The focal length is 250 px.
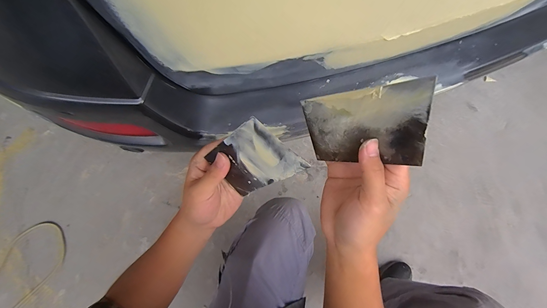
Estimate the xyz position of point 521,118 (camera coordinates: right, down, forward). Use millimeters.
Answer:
(1029, -148, 1051)

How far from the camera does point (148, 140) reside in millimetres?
396

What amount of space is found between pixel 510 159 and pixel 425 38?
969 millimetres

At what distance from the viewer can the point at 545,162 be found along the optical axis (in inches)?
39.18

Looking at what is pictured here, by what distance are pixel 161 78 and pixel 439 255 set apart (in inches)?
39.67

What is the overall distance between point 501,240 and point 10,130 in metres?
1.84

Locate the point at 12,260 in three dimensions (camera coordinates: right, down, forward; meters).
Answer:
(-0.852, 0.347, 0.826)

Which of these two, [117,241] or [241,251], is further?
[117,241]

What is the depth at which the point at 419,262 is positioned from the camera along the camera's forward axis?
862 mm

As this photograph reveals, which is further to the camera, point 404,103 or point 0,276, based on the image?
point 0,276

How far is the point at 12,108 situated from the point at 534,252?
1.97 m

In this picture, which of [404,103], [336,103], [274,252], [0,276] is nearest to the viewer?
[404,103]

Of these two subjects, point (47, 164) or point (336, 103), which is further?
point (47, 164)

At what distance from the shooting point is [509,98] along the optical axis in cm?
107.6

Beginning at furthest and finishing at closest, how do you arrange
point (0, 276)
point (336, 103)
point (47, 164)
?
1. point (47, 164)
2. point (0, 276)
3. point (336, 103)

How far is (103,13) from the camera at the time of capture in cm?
22.2

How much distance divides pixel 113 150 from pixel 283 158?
95.7 centimetres

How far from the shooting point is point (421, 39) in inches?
14.26

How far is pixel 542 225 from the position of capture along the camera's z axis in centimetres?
91.3

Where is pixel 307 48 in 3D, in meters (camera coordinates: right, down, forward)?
(0.042, -0.130, 0.312)

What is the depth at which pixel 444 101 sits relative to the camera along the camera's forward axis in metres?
1.07

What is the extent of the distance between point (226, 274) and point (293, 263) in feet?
0.52

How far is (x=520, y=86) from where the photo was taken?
107.7 centimetres
